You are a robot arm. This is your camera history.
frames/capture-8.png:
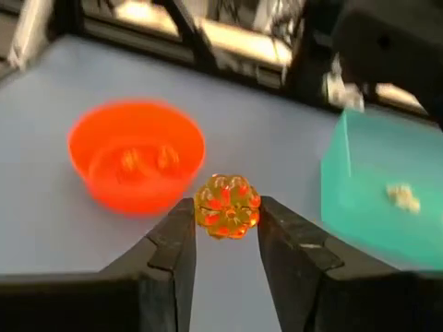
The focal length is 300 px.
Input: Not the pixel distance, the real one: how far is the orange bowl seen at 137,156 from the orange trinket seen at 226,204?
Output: Going straight from the orange bowl seen at 137,156 to the orange trinket seen at 226,204 covers 209 mm.
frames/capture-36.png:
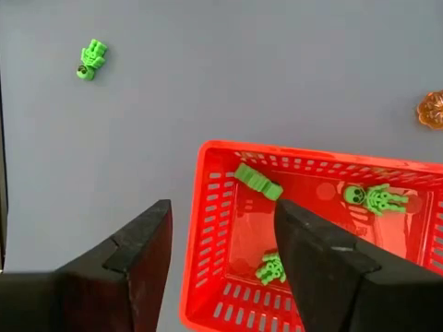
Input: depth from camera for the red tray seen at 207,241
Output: The picture puts the red tray seen at 207,241 at a depth of 189 mm.
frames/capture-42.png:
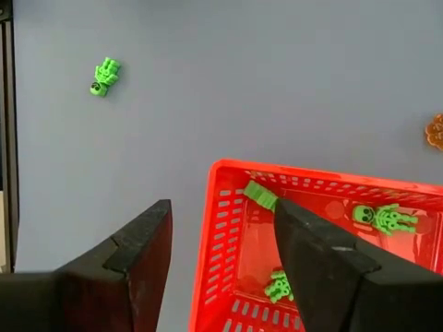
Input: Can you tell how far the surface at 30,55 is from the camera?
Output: From the lens, the surface at 30,55 is about 286 mm away.
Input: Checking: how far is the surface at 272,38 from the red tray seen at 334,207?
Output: The surface at 272,38 and the red tray seen at 334,207 sit about 128 mm from each other.
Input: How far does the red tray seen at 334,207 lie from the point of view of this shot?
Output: The red tray seen at 334,207 lies at roughly 206 mm from the camera.
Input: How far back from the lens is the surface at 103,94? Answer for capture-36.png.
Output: The surface at 103,94 has a depth from the camera of 249 mm.
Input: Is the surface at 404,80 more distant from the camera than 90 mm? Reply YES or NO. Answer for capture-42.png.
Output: YES
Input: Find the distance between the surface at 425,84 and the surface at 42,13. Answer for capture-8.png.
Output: Going straight from the surface at 425,84 to the surface at 42,13 covers 451 mm.
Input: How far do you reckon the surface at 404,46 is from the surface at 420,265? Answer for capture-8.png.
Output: A string stretched from the surface at 404,46 to the surface at 420,265 would measure 238 mm.
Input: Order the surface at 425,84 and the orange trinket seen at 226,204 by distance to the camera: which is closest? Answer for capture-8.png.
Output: Comparing the surface at 425,84 and the orange trinket seen at 226,204, the smaller distance from the camera belongs to the orange trinket seen at 226,204.
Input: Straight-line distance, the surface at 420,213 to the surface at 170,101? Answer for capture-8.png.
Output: The distance separating the surface at 420,213 and the surface at 170,101 is roughly 314 mm.
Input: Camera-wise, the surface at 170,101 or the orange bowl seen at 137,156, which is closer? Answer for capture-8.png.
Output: For the surface at 170,101 versus the orange bowl seen at 137,156, closer to the camera is the orange bowl seen at 137,156.
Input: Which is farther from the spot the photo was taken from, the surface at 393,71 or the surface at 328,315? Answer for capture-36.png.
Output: Of the surface at 393,71 and the surface at 328,315, the camera is farther from the surface at 393,71.
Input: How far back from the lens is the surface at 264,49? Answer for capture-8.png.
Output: The camera is separated from the surface at 264,49 by 540 mm.
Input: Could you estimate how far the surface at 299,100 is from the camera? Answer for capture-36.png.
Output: The z-distance from the camera to the surface at 299,100 is 210 mm.
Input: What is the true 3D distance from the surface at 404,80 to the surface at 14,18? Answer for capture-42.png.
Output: As the crow flies, the surface at 404,80 to the surface at 14,18 is 360 mm.
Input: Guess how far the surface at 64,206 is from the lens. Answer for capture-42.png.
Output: As far as I can tell, the surface at 64,206 is 269 mm from the camera.
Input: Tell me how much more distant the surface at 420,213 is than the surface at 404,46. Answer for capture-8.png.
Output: With the surface at 404,46 set to zero depth, the surface at 420,213 sits at 206 mm.
